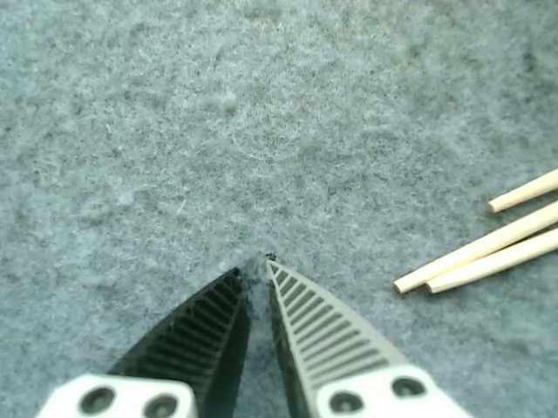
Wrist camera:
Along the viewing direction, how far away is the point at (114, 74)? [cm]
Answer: approx. 14 centimetres
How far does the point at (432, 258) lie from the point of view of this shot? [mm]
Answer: approx. 130 millimetres
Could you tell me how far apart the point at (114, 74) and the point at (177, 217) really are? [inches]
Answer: approx. 2 inches
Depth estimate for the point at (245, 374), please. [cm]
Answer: approx. 13 centimetres
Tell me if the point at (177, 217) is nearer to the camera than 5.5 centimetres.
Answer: no
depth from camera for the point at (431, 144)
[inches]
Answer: approx. 5 inches
